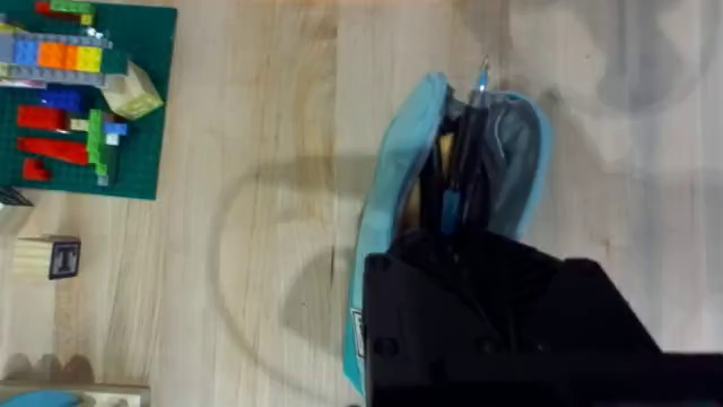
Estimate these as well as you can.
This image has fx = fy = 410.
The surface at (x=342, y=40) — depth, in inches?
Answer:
Approximately 13.1 in
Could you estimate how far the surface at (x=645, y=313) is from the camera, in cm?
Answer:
Approximately 30.8 cm
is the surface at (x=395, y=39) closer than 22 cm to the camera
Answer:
No
